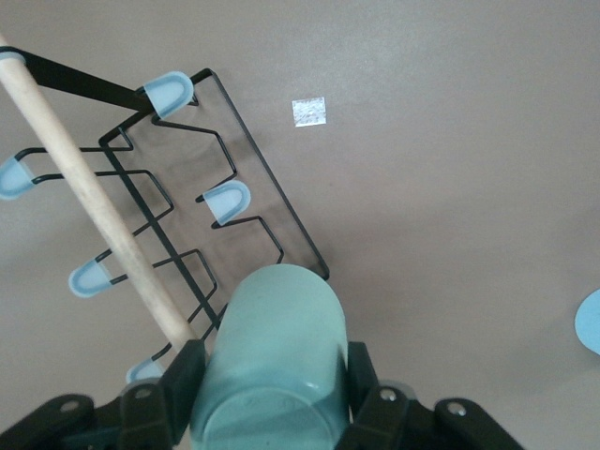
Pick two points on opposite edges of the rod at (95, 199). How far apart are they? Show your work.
Physical span ≈ 1.3 cm
Edge pixels: (83, 208), (106, 193)
Span in pixels = √((106 − 83)² + (208 − 193)²) = 27 px
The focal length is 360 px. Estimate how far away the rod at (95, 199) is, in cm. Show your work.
Depth = focal length × physical span / span in pixels = 360 × 1.3 / 27 = 17.3 cm
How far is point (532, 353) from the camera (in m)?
0.368
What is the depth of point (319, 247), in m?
0.362
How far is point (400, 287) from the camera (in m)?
0.364
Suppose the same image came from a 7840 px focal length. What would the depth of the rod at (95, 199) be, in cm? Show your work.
Depth = focal length × physical span / span in pixels = 7840 × 1.3 / 27 = 377.5 cm
